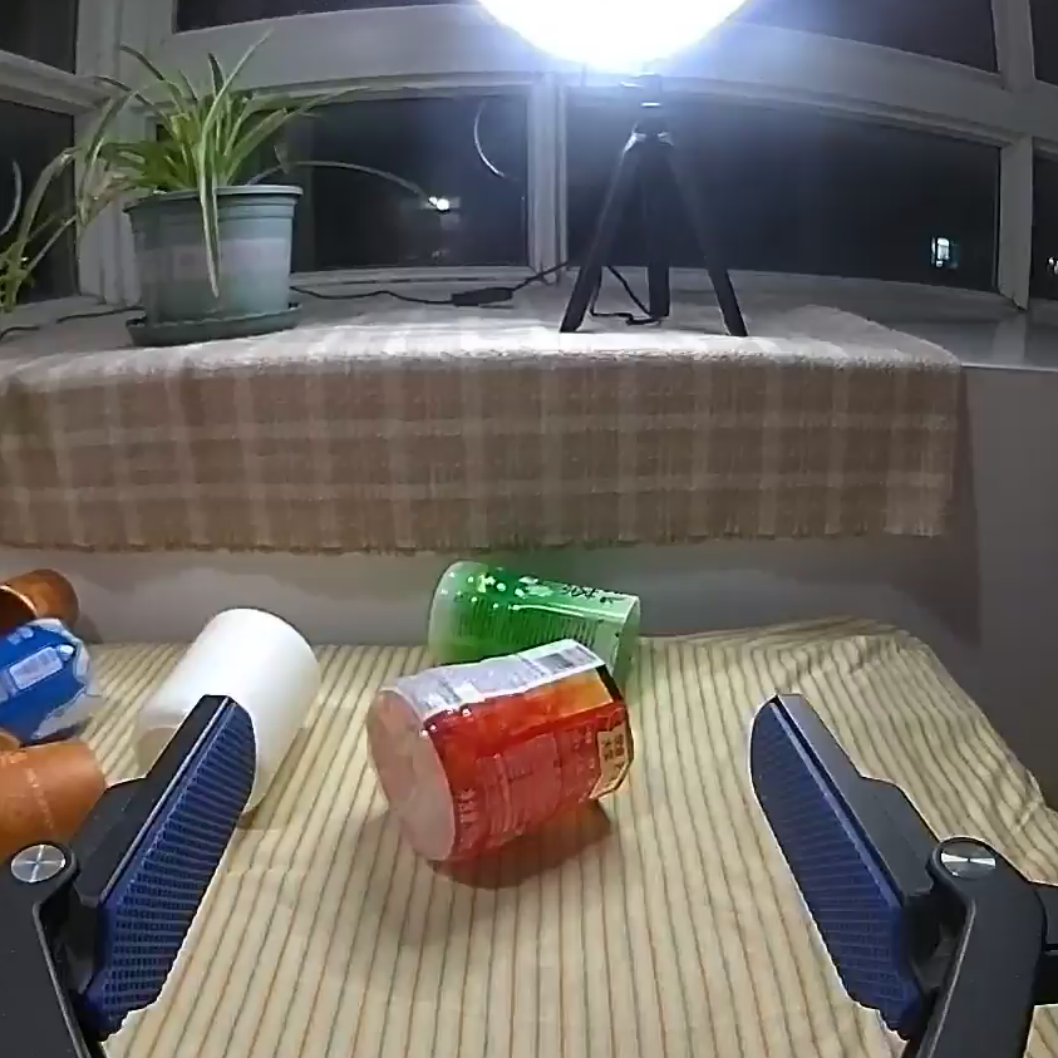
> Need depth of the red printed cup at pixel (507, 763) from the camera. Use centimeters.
Maybe 29.2 cm.
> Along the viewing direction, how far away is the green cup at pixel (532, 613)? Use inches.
Estimated at 17.0 in.
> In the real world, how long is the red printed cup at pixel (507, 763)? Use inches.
I make the red printed cup at pixel (507, 763) about 4.5 in.
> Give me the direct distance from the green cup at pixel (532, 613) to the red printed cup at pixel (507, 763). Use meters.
Around 0.147 m, point to point.
